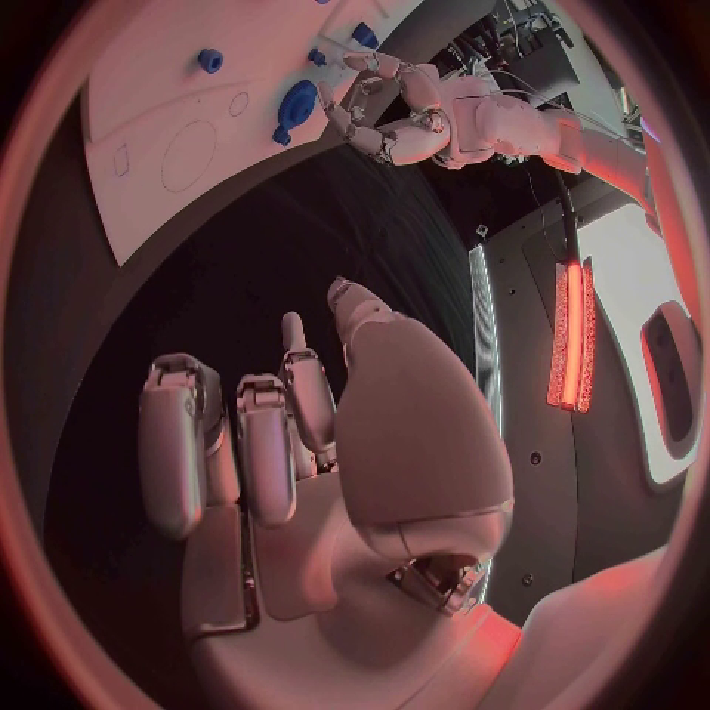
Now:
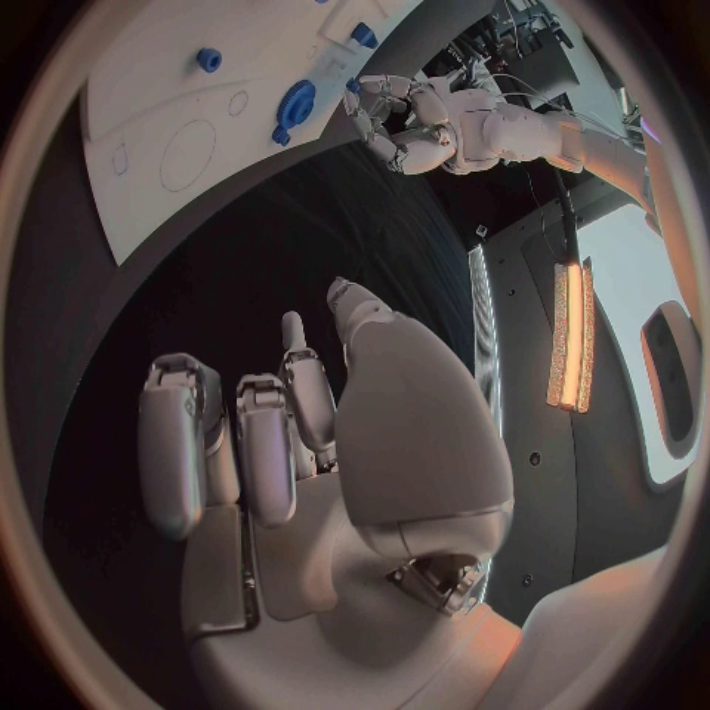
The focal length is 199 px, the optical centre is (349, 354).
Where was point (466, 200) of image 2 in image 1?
[467, 199]
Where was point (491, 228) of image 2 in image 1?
[492, 228]
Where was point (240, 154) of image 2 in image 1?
[241, 154]
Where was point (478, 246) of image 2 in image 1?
[478, 245]
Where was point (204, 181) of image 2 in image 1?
[206, 181]
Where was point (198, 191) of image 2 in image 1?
[200, 191]
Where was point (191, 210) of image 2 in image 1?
[192, 211]
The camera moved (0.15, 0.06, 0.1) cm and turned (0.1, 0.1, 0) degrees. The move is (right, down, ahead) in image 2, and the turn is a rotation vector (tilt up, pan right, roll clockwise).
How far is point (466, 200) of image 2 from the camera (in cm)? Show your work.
Same point in image 1: (467, 199)
Lens distortion: too large to triangulate
Depth ≈ 240.0 cm
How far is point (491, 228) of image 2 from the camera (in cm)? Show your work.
Same point in image 1: (492, 228)
Lens distortion: too large to triangulate
Depth ≈ 253.0 cm
